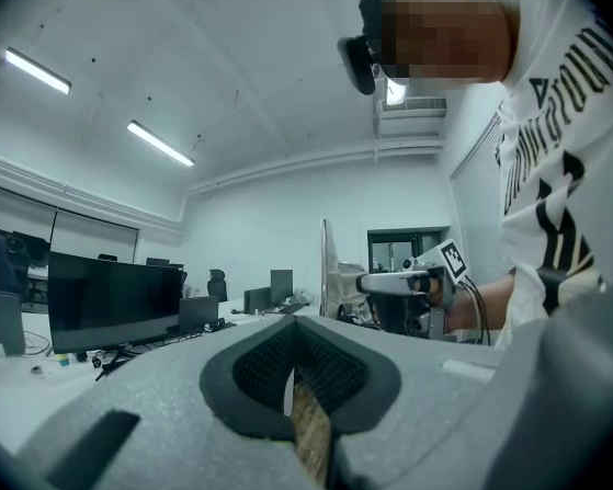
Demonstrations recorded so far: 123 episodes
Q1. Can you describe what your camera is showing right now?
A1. A wide-angle view shows a gripper's dark jaws in front of a white room with desks and monitors, while a person in a printed white shirt holds a device with a black-and-white marker on the right.

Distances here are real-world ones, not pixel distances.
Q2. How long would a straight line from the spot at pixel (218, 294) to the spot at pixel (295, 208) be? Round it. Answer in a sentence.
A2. I get 1.7 m.

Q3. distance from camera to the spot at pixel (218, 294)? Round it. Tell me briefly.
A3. Close to 2.1 m.

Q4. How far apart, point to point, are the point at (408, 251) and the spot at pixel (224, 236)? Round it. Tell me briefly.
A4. approx 3.3 m

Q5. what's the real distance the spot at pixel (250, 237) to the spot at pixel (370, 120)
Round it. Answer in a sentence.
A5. I get 2.8 m.

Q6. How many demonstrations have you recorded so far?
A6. 123 episodes

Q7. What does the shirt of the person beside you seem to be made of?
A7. It seems to be made of light fabric with dark printed lettering.

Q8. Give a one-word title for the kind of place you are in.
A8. Office

